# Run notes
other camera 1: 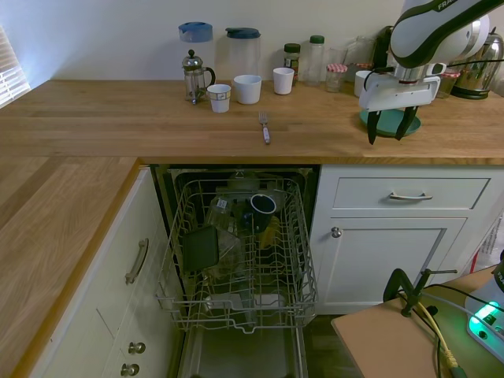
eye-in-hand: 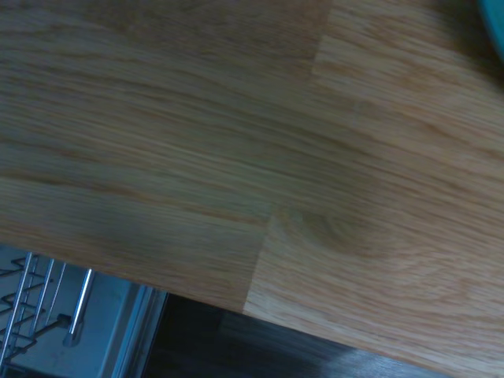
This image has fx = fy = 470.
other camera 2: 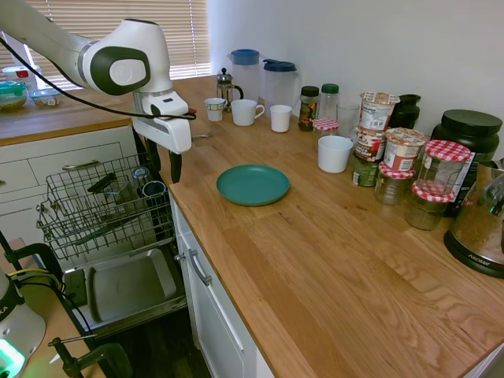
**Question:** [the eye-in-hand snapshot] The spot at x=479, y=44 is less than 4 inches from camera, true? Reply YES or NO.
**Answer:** NO

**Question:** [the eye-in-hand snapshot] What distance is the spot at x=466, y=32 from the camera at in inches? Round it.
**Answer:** 9

